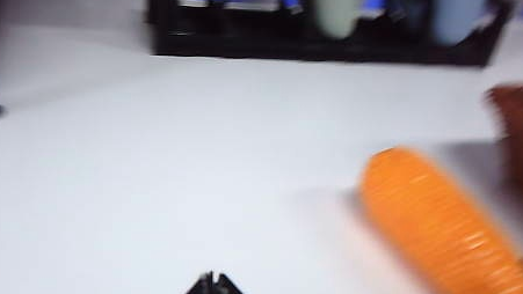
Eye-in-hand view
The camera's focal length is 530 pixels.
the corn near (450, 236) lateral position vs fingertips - right by 12.7cm
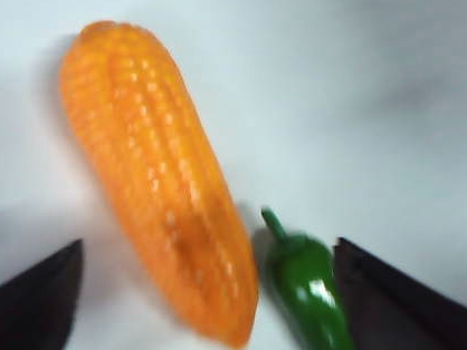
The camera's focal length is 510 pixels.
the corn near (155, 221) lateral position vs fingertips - left by 2.0cm
